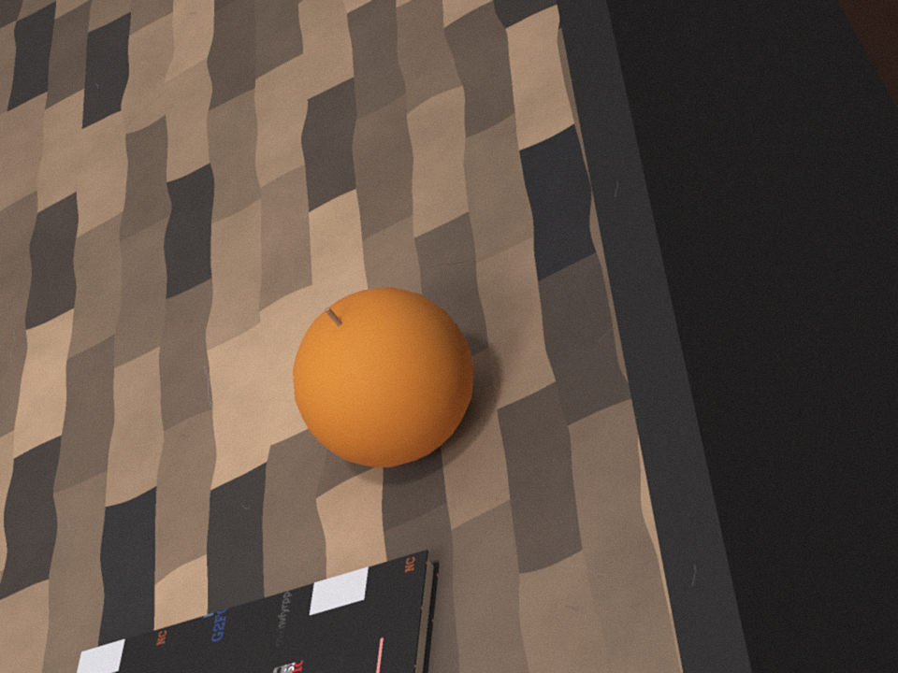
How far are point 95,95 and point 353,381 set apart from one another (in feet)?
1.551

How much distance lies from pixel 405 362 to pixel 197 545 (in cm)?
15.4

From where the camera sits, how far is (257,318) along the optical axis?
1.187 m

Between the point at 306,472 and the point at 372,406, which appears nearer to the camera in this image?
the point at 372,406

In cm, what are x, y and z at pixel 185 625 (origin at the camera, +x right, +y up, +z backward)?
(-11.4, -12.6, -104.5)

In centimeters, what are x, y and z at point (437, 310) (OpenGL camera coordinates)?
(-0.5, 1.1, -103.1)

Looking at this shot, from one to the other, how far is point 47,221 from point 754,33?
0.407 meters

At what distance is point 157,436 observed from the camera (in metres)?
1.165

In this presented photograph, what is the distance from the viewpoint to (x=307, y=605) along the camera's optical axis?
1.014 metres

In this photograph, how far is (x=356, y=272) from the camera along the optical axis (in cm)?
116.9

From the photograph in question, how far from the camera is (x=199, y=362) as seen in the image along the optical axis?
3.897 feet

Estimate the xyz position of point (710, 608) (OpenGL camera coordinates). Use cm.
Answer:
(7.6, -7.9, -69.8)

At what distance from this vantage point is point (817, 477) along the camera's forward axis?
89.9cm

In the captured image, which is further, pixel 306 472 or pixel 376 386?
pixel 306 472

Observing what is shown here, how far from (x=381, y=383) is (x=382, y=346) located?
1.6 centimetres

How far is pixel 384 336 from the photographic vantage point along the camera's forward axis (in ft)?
3.317

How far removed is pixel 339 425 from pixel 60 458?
0.232 m

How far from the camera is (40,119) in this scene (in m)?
1.436

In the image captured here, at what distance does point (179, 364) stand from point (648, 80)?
0.352 meters

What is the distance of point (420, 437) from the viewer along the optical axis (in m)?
1.020
